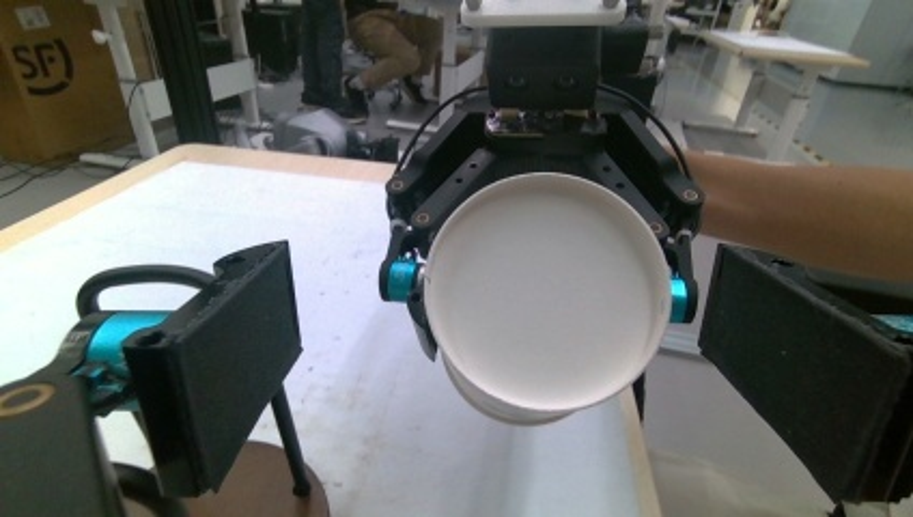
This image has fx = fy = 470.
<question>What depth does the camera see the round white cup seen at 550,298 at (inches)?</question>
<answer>4.9 inches</answer>
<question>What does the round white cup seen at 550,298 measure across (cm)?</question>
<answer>5.9 centimetres</answer>
